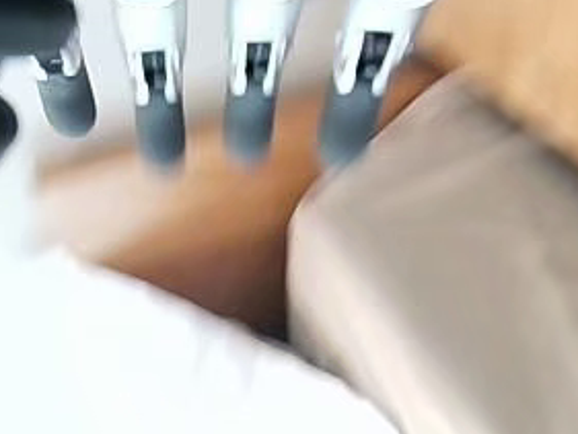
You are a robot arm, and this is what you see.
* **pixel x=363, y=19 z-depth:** 13.7 cm
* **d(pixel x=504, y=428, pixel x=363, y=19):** 34.0 cm
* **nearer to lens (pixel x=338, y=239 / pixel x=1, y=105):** pixel x=1, y=105
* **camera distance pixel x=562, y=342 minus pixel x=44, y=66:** 29.1 cm
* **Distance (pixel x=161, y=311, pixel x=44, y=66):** 43.6 cm
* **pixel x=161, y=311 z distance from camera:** 56.6 cm
